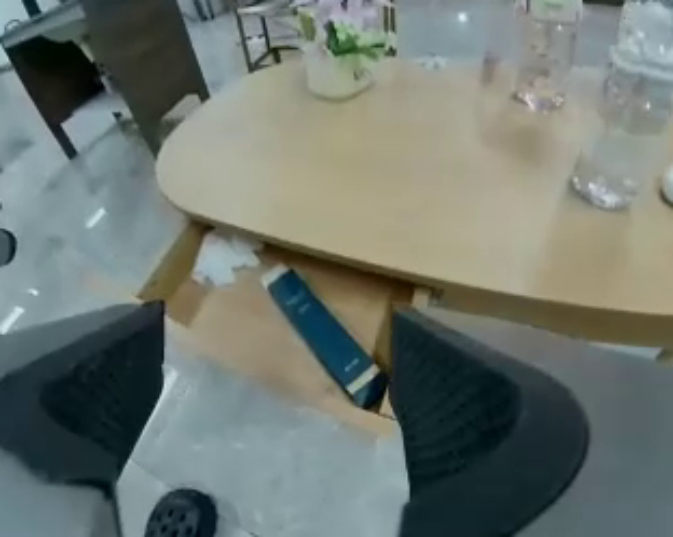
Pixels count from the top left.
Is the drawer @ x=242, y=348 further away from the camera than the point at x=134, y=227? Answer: no
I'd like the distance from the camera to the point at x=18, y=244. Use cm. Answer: 100.6 centimeters
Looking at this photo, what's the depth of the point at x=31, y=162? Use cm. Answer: 138.6 centimeters
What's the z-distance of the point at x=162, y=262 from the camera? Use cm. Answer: 41.3 centimeters
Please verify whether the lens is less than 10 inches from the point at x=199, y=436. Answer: no
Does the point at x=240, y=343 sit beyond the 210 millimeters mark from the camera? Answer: yes
